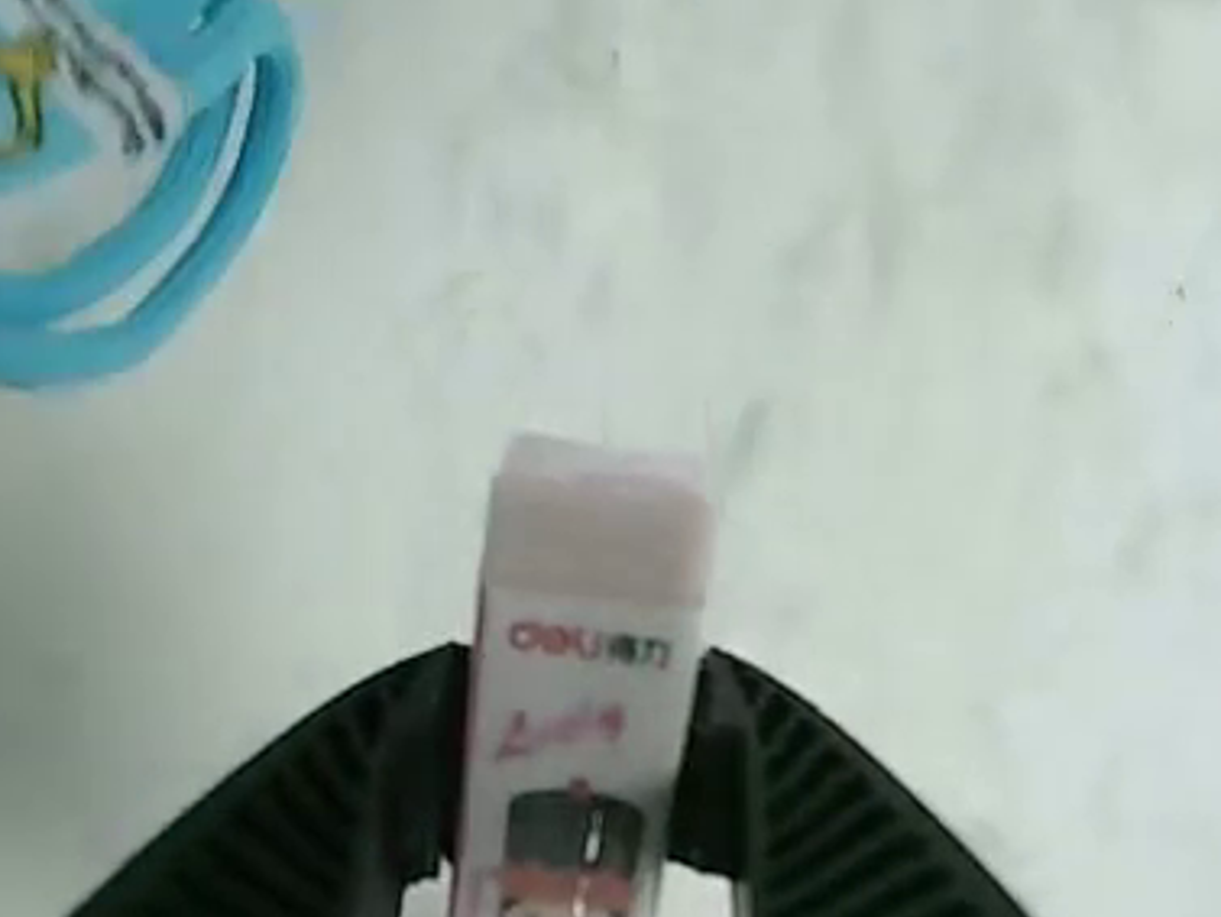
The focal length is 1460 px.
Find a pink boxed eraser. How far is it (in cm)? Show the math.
Pixel: (597, 536)
Endpoints: (464, 807), (664, 827)
Apparent span = √((664 − 464)² + (827 − 807)²) = 201 px
Real span ≈ 1.7 cm
Distance = focal length × real span / apparent span = 1460 × 1.7 / 201 = 12.3 cm
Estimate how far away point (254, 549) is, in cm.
24.3
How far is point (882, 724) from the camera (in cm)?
25.2
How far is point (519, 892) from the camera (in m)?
0.129
